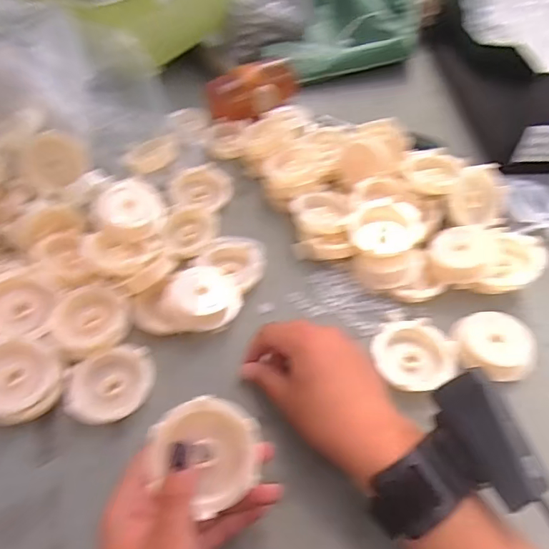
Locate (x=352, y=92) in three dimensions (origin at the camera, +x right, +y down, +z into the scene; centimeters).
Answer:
(10.6, -24.5, 60.9)

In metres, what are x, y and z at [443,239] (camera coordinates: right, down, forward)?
(0.147, -0.031, 0.392)

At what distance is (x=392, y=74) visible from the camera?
0.63 m

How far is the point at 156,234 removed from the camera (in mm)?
417

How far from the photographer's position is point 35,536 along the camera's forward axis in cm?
28.4

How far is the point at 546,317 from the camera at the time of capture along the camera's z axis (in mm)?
382

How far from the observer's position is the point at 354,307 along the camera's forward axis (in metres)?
0.39

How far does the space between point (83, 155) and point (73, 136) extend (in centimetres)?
2.0

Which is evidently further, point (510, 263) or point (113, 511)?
point (510, 263)

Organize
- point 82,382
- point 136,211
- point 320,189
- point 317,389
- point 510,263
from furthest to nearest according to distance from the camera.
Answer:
1. point 320,189
2. point 136,211
3. point 510,263
4. point 82,382
5. point 317,389

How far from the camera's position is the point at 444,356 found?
0.35 meters

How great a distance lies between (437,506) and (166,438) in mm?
148

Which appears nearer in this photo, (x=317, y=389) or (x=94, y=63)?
(x=317, y=389)

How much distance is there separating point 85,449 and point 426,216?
0.34m

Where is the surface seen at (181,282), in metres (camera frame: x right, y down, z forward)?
(-0.076, 0.006, 0.373)

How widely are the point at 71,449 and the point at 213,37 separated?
563mm

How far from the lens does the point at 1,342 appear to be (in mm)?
335

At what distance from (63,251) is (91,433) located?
161 mm

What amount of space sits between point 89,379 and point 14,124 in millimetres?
235

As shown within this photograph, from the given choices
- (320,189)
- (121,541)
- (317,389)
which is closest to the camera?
(121,541)

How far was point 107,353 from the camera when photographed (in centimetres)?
34.9

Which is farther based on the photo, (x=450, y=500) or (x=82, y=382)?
(x=82, y=382)

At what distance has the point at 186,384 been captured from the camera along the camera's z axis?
355mm
